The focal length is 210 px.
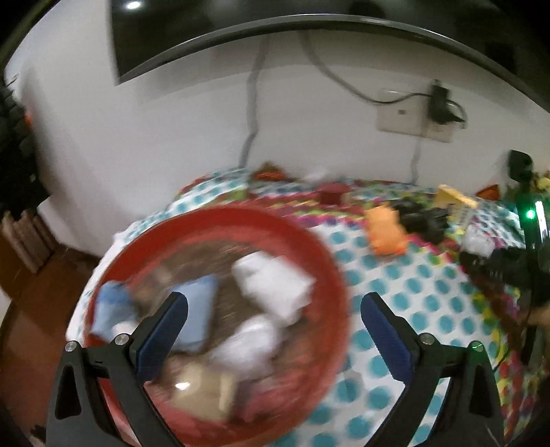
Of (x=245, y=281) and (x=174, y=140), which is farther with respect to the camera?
(x=174, y=140)

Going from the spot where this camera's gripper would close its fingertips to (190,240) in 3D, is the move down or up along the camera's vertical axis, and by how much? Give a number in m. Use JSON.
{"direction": "up", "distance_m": 0.024}

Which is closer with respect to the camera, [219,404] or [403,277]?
[219,404]

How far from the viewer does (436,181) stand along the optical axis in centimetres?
36.6

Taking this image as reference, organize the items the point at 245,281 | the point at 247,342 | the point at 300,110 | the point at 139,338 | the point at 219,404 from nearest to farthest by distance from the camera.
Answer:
1. the point at 139,338
2. the point at 219,404
3. the point at 247,342
4. the point at 245,281
5. the point at 300,110

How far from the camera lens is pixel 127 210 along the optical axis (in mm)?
675

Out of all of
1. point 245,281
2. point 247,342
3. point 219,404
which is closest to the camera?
point 219,404

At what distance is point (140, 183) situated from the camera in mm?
568

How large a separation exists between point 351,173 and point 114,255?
713 mm

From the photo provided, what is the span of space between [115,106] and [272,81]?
0.456 metres

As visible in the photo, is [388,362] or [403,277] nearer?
[388,362]

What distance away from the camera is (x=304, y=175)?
0.406 metres

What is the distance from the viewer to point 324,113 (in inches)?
13.77

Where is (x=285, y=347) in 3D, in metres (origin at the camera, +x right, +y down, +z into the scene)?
(0.012, 0.113, 0.188)

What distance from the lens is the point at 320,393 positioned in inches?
4.75

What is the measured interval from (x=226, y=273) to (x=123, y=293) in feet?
0.459

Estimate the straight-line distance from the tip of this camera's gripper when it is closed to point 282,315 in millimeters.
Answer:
70

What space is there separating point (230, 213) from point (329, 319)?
21.2 centimetres

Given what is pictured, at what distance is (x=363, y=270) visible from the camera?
249mm

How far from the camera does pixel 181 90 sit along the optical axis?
35.7 centimetres

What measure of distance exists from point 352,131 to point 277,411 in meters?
0.444

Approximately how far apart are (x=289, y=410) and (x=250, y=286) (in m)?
0.127

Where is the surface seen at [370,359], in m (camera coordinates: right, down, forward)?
(0.094, 0.122, 0.165)

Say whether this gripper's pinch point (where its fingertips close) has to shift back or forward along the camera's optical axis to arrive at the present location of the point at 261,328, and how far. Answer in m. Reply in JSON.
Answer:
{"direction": "forward", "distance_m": 0.041}

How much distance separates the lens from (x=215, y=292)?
0.227m

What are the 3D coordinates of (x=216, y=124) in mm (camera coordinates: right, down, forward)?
(-125, -237, 408)

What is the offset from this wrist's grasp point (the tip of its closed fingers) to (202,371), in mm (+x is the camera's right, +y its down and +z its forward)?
(-57, 76, 7)
